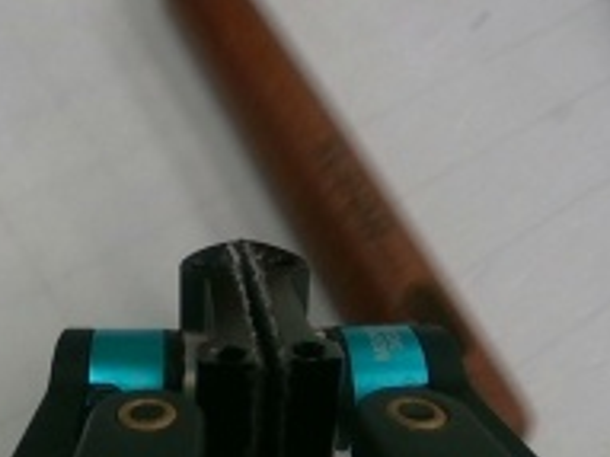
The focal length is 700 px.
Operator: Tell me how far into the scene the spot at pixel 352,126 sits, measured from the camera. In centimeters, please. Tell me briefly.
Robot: 14.8 centimeters from the camera.
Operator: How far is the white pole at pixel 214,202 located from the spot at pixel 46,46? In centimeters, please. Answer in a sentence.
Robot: This photo doesn't show any white pole.
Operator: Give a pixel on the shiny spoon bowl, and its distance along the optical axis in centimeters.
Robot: I can't spot any shiny spoon bowl.
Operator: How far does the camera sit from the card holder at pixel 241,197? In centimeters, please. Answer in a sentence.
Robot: The camera can't see the card holder from here.
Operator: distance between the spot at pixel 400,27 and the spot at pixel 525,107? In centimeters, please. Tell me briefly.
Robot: Somewhere around 3.2 centimeters.
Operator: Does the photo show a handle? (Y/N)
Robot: Y
